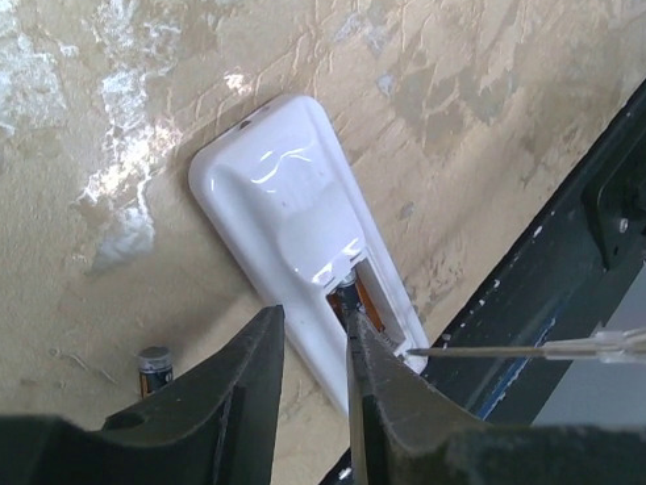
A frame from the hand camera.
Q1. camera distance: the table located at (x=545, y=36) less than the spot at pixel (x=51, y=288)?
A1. No

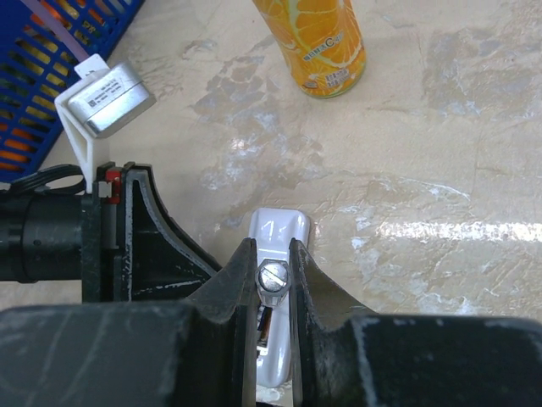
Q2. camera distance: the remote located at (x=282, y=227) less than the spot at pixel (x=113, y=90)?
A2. No

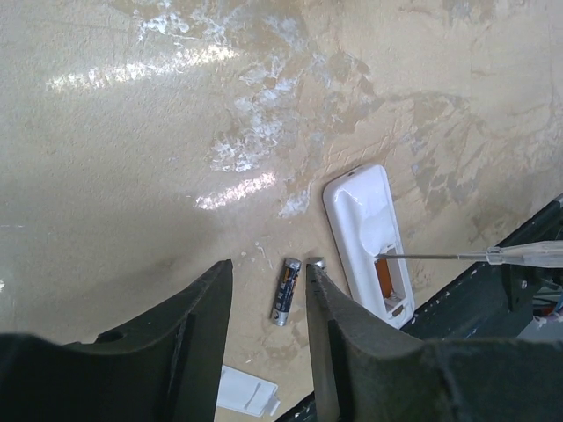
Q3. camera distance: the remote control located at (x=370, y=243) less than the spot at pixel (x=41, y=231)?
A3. No

